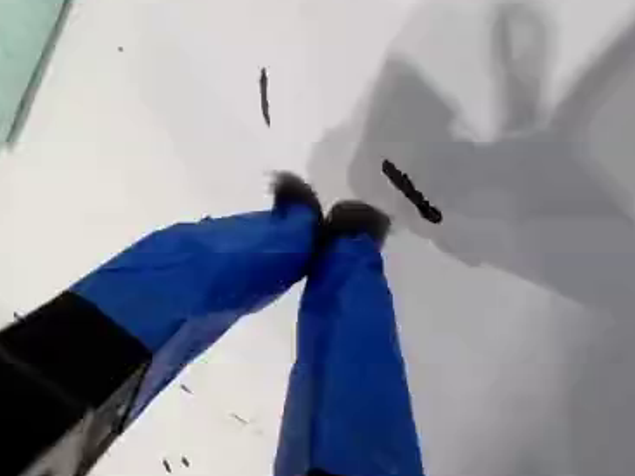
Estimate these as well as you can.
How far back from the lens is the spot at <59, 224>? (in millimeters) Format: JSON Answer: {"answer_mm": 232}
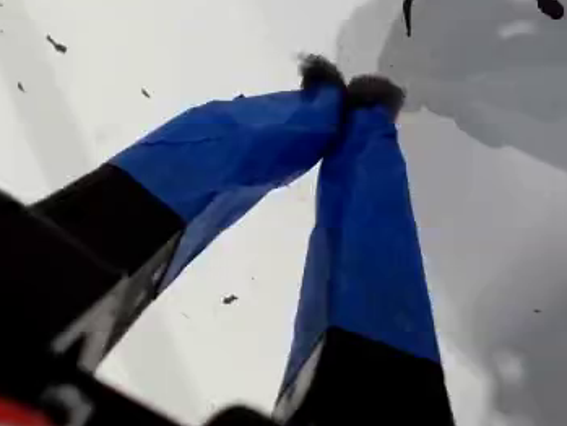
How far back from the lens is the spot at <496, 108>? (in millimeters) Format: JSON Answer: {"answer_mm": 125}
